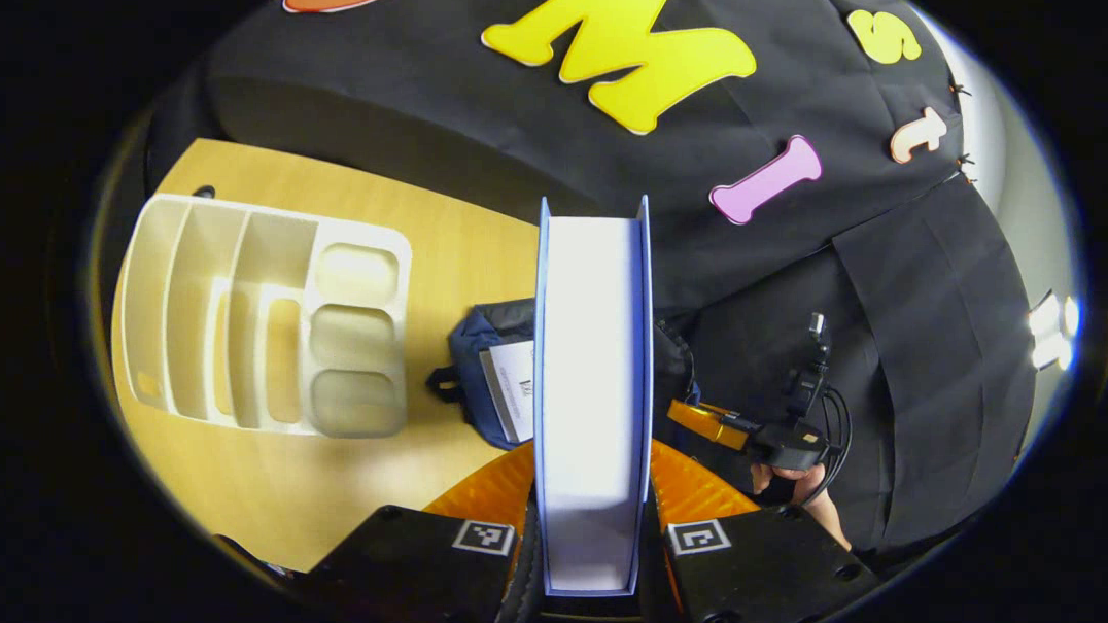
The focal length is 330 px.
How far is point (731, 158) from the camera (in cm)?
52.8
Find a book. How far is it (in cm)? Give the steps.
Pixel: (592, 270)
Edge pixels: (533, 397), (652, 397)
Apparent size = 652 - 533 = 119 px
True size ≈ 4.3 cm
Depth = focal length · true size / apparent size = 330 · 4.3 / 119 = 11.9 cm
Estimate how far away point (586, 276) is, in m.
0.12
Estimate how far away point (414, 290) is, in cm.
46.6
